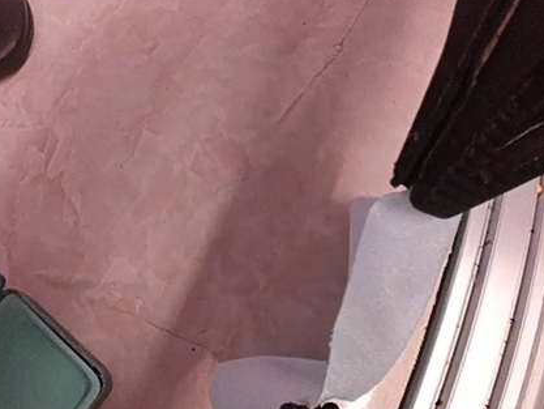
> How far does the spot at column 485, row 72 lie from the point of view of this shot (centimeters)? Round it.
The depth of the spot at column 485, row 72 is 7 centimetres.
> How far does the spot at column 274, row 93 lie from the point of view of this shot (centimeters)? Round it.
The depth of the spot at column 274, row 93 is 25 centimetres.
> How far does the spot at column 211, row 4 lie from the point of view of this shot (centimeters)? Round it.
The depth of the spot at column 211, row 4 is 26 centimetres.
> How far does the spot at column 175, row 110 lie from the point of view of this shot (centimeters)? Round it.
The depth of the spot at column 175, row 110 is 24 centimetres.
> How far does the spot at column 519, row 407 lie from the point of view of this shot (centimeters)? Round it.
The depth of the spot at column 519, row 407 is 20 centimetres.
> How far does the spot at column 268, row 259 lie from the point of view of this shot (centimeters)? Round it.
The depth of the spot at column 268, row 259 is 22 centimetres.
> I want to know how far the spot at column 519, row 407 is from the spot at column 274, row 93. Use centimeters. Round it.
Measured in 3D, the distance from the spot at column 519, row 407 to the spot at column 274, row 93 is 22 centimetres.
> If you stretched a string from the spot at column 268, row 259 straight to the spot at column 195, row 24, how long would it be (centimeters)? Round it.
The spot at column 268, row 259 and the spot at column 195, row 24 are 15 centimetres apart.
